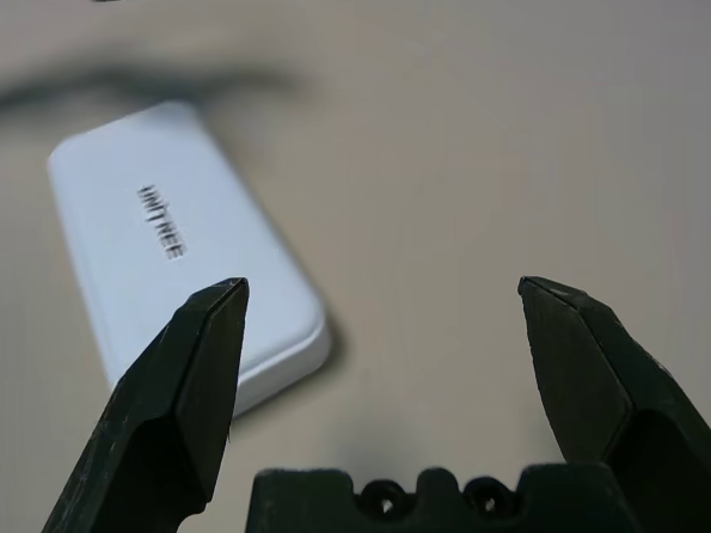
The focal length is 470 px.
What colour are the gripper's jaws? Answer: The gripper's jaws are black.
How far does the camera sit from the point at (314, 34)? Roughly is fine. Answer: 15 in
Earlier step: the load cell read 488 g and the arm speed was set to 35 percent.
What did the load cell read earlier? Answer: The load cell read 488 g.
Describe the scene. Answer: A white, rounded rectangular object with dark lettering lies on a plain beige surface, on the left side of the view. Two dark gripper jaws reach in from the bottom corners, with the space between their tips empty. A blurry dark shape or shadow runs across the upper left.
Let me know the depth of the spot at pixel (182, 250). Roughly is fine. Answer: 9 in
